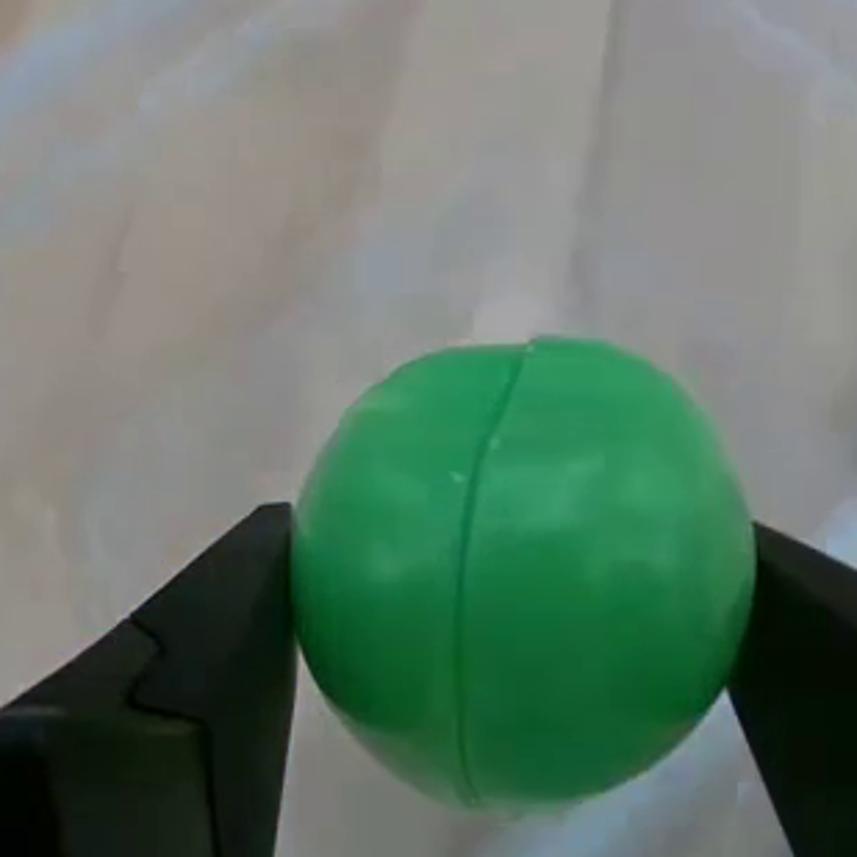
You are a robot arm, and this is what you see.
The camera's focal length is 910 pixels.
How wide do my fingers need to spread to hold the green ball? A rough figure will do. That'd be about 44 millimetres.
